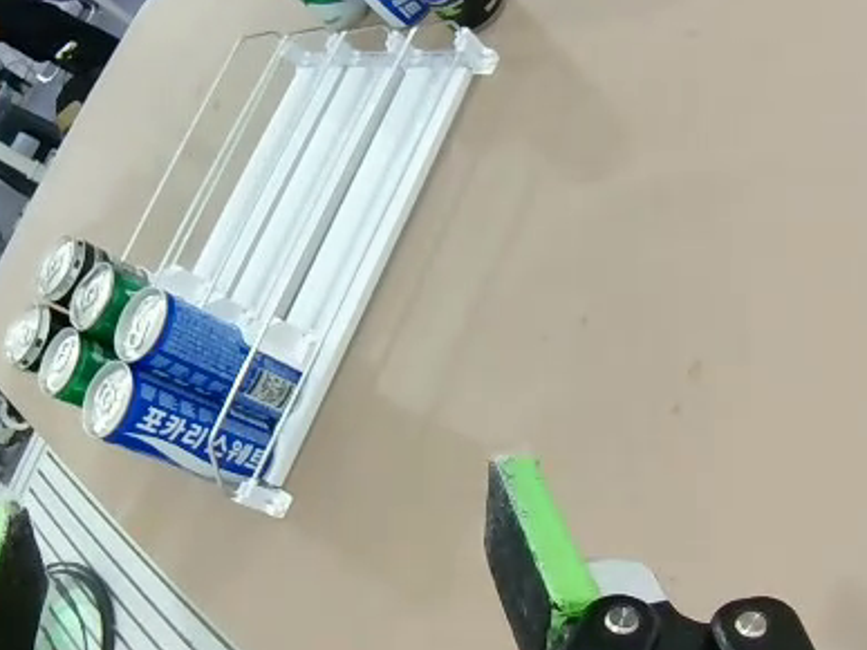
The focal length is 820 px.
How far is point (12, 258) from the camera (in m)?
1.088
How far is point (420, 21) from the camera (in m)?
0.677
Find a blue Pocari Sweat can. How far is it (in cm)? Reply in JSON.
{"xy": [169, 337], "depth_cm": 49.7}
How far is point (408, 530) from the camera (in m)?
0.484
